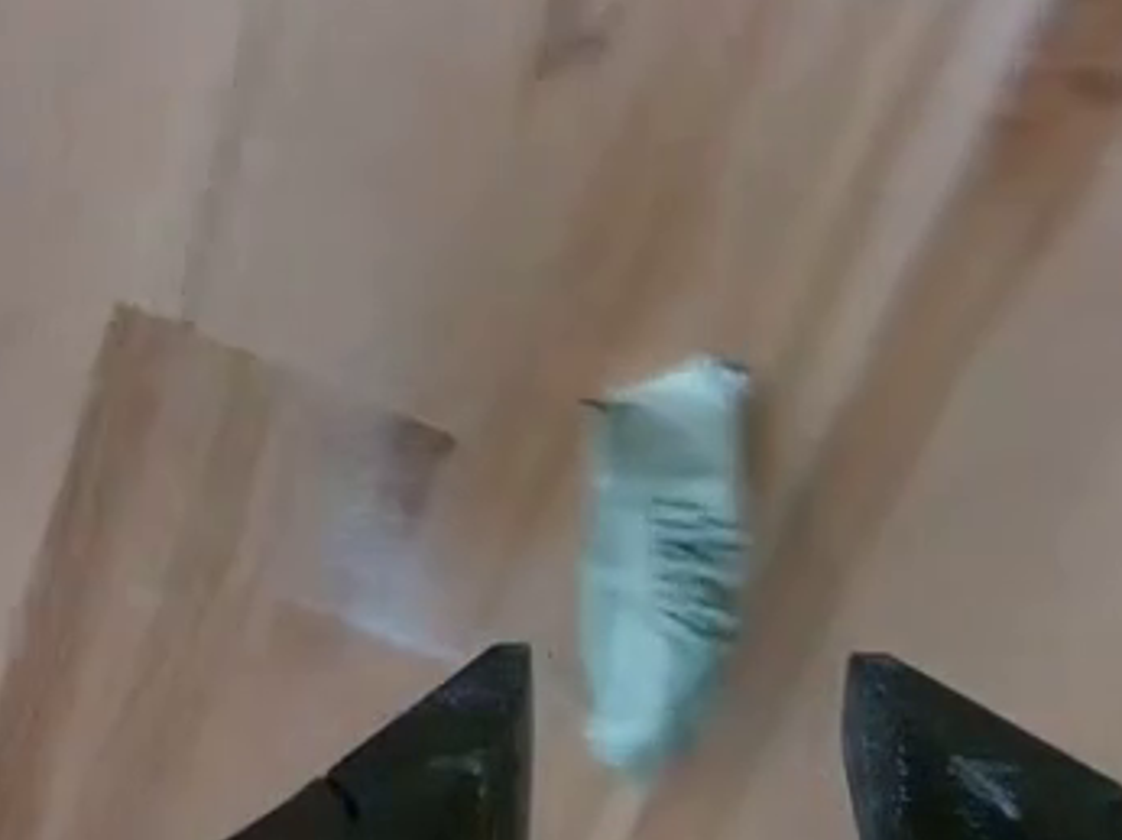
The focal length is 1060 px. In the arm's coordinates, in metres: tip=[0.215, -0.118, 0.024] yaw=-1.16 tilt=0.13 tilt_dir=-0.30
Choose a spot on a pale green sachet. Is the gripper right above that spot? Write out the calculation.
Pale green sachet: at (659, 569)
Going straight down, the gripper lands at: (667, 619)
Error right in the picture ≈ 0.000 m
Error up in the picture ≈ 0.007 m
Picture right, in the arm's axes = (cos(yaw), sin(yaw)) = (cos(-1.16), sin(-1.16)) = (0.399, -0.917)
Picture up, in the arm's axes = (-sin(yaw), cos(yaw)) = (0.917, 0.399)
Move = error right × picture right + error up × picture up = 0.000 × (0.399, -0.917) + 0.007 × (0.917, 0.399) = (0.006, 0.003) m
Target = tip + move = (0.215, -0.118) + (0.006, 0.003) = (0.221, -0.115) m
Distance to move = √(0.006² + 0.003²) = 0.007 m
Lined up (within 0.02 m)? 0.007 < 0.02, so yes
